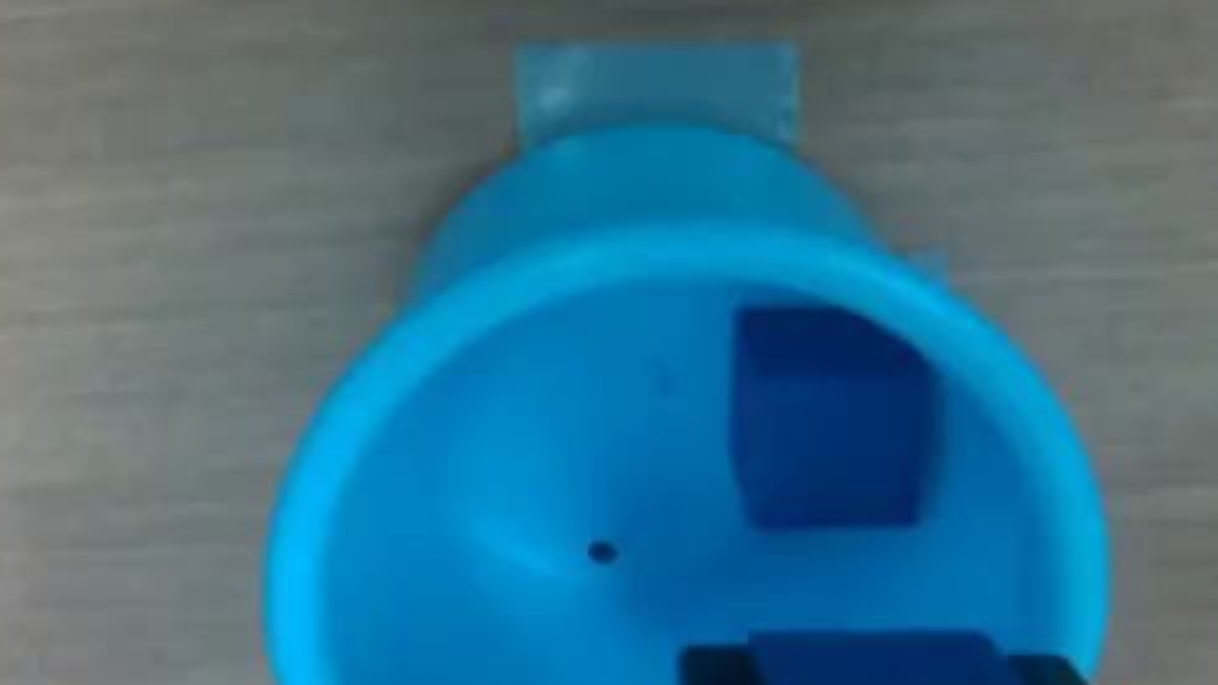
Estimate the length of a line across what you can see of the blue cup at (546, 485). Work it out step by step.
Real span: about 8.9 cm
Opposite edges: (265, 568), (1014, 348)
Apparent span = sqrt((1014 - 265)^2 + (568 - 348)^2) = 781 px
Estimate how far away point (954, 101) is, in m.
0.240
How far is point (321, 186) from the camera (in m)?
0.245
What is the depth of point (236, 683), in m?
0.276
